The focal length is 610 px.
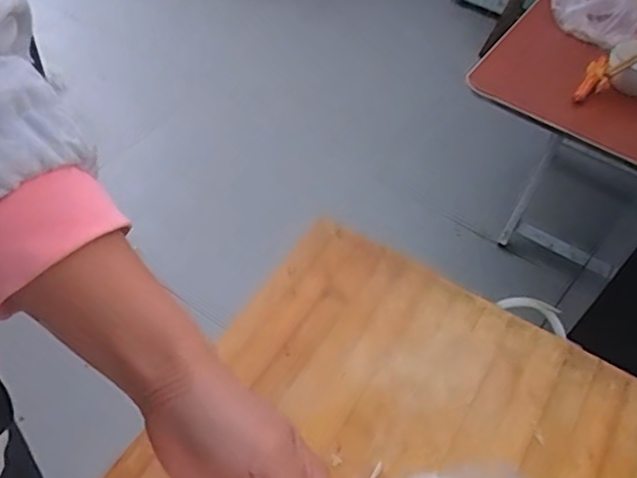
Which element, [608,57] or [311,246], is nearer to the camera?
[311,246]

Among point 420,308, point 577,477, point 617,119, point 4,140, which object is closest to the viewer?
point 4,140

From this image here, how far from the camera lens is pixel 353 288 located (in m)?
0.471

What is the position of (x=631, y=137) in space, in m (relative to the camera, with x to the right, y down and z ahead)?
(0.609, -0.197, 1.198)

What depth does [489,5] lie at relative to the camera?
7.015ft

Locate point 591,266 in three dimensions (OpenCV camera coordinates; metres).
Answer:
(0.632, 0.064, 1.425)

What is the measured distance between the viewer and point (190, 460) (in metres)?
0.274

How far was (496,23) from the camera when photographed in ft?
6.915

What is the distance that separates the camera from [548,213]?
169.9cm

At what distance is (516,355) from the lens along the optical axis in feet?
1.466

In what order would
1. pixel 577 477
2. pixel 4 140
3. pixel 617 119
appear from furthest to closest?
pixel 617 119, pixel 577 477, pixel 4 140

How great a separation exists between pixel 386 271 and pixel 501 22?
1867 millimetres

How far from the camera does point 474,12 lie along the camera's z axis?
2.203 meters

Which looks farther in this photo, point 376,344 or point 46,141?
point 376,344

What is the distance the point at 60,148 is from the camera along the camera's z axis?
10.85 inches

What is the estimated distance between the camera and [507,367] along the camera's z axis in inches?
17.41

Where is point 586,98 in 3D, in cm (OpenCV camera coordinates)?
(51.2, -26.9, 117.8)

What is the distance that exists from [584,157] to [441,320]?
4.334ft

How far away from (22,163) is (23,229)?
2.8 centimetres

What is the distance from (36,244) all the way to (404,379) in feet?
0.870

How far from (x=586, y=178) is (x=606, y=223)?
5.20 inches

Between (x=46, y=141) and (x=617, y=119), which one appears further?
(x=617, y=119)

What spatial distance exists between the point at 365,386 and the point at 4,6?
0.310 metres
